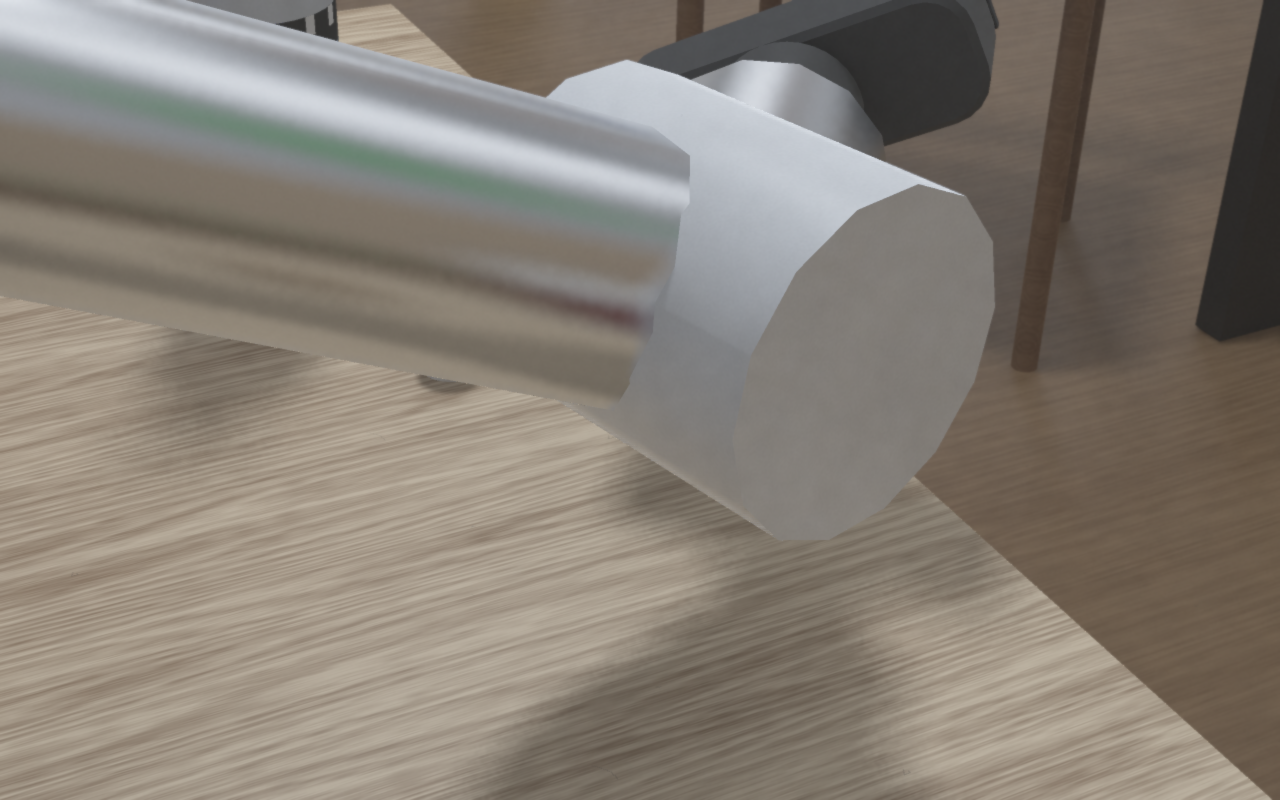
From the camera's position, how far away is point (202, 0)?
2.000ft

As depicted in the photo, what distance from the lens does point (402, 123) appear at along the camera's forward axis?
0.37 m

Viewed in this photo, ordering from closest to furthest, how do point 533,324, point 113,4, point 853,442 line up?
point 113,4 → point 533,324 → point 853,442

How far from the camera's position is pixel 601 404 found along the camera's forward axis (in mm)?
421

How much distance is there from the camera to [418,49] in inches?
36.06

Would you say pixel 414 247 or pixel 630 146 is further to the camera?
pixel 630 146

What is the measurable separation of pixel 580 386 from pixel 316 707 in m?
0.14

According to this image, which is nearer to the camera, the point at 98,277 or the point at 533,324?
the point at 98,277

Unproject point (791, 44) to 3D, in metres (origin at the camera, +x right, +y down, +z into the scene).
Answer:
(0.045, -0.105, 0.526)

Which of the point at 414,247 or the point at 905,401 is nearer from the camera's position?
the point at 414,247

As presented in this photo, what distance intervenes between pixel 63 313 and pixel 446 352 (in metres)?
0.33

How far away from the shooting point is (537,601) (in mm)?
530

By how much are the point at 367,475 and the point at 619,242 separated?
0.716ft

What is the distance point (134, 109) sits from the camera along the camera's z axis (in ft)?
1.13

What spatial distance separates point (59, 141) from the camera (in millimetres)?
339

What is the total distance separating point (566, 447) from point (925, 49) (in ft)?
0.59

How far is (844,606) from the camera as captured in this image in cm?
53.0

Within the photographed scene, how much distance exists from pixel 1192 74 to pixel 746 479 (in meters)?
2.41

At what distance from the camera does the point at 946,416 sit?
17.54 inches

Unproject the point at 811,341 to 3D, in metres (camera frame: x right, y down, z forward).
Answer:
(0.038, -0.013, 0.393)

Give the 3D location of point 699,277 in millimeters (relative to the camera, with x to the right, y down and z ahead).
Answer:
(13, -27, 394)

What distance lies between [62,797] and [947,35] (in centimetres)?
32.4

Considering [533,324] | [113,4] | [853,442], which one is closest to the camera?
[113,4]
